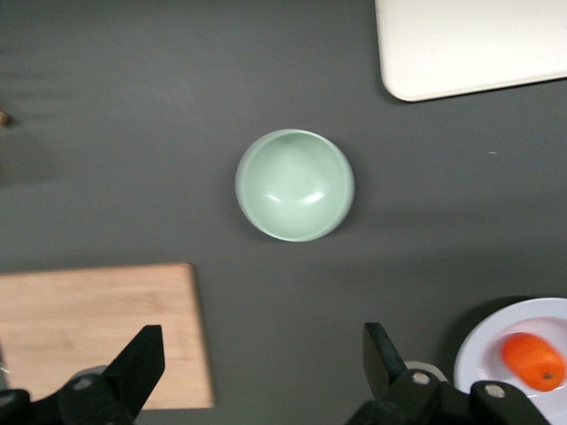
The image puts the point at x=42, y=218 at a depth of 506 millimeters.
The point at x=106, y=161 has a depth from the camera of 481 millimeters.
The camera sees the point at x=263, y=237 at a depth of 486 millimeters.
Seen from the camera, the point at x=238, y=328 lies at a depth of 518 millimeters.
The range from the camera to the point at x=330, y=51 is 429 millimeters.
The distance from the camera to the point at x=97, y=297 is 512 millimeters.
From the point at x=47, y=90 to the point at x=42, y=218 it is 183 millimeters.
